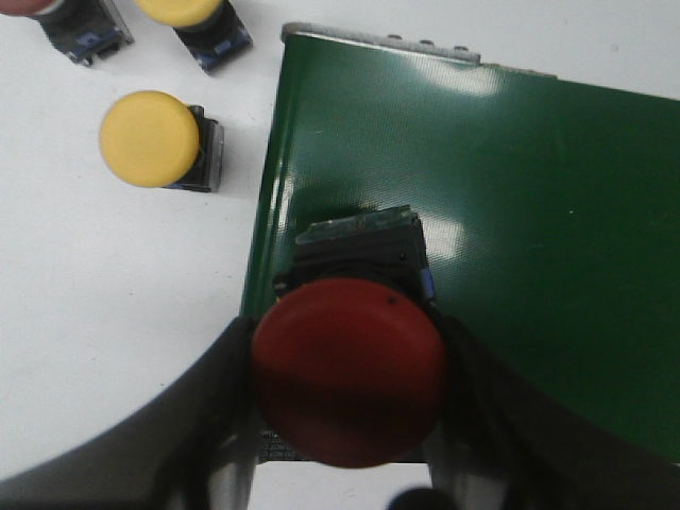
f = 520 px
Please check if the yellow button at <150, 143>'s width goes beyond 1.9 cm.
yes
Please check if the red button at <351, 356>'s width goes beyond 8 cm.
no
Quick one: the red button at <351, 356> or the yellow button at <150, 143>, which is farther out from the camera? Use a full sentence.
Looking at the yellow button at <150, 143> and the red button at <351, 356>, the one further back is the yellow button.
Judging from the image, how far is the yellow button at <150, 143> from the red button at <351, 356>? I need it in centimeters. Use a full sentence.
The yellow button at <150, 143> and the red button at <351, 356> are 14.1 cm apart.
